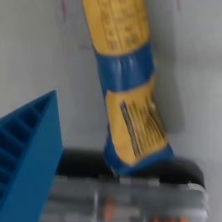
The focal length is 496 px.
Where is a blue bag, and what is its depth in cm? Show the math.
Location: (118, 34)
Edges: (91, 38), (148, 28)
Apparent span = sqrt((148 - 91)^2 + (38 - 28)^2) = 58 px
Actual span ≈ 3.1 cm
Depth = focal length * actual span / apparent span = 496 * 3.1 / 58 = 26.5 cm
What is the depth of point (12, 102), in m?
0.31
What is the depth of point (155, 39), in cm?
29.1
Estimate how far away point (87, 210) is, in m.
0.32
